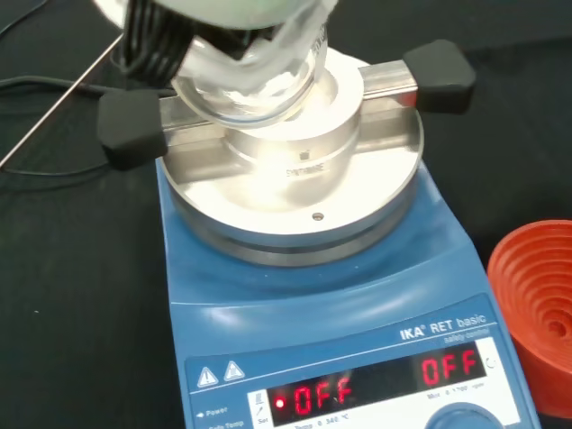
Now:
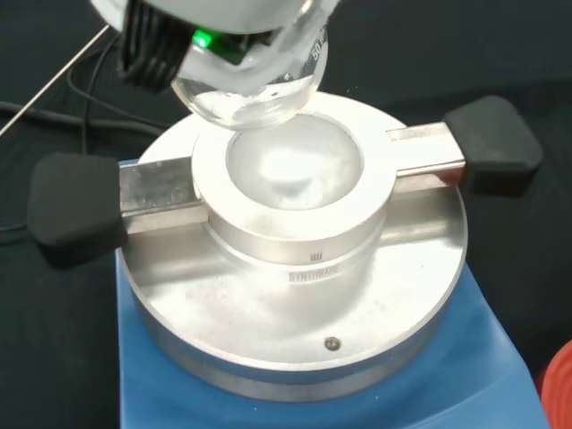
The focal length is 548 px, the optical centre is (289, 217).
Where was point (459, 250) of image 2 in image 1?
[416, 153]
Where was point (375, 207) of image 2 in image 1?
[346, 118]
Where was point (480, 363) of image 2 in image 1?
[435, 241]
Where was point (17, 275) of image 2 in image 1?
[79, 208]
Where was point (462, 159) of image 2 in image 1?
[415, 85]
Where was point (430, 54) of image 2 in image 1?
[417, 27]
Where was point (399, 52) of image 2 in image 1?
[390, 27]
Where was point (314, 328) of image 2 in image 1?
[305, 207]
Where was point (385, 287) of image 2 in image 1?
[358, 180]
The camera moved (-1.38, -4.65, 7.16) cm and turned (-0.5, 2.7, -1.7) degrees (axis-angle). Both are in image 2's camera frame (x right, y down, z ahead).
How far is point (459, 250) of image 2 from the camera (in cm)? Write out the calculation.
Match in image 1: (416, 153)
Lens distortion: small
With the camera's turn undone = (416, 153) rotated by (0.5, -2.7, 1.7) degrees = (391, 152)
Shift in y = 152 - 250 = -98 px
Pixels from centre = 152 - 217 = -65 px
Depth = (focal length * move down - pixels from centre * move ahead) / shift = (548 * (-4.65) - (-65) * 7.16) / (-98) = (-2548.2 - (-465.4)) / (-98) = -2082.8 / (-98) = 21.3 cm
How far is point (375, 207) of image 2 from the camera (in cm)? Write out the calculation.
Match in image 1: (346, 118)
Lens distortion: small
With the camera's turn undone = (346, 118) rotated by (0.5, -2.7, 1.7) degrees = (323, 115)
Shift in y = 115 - 207 = -92 px
Pixels from centre = 115 - 217 = -102 px
Depth = (focal length * move down - pixels from centre * move ahead) / shift = (548 * (-4.65) - (-102) * 7.16) / (-92) = (-2548.2 - (-730.32)) / (-92) = -1817.88 / (-92) = 19.8 cm
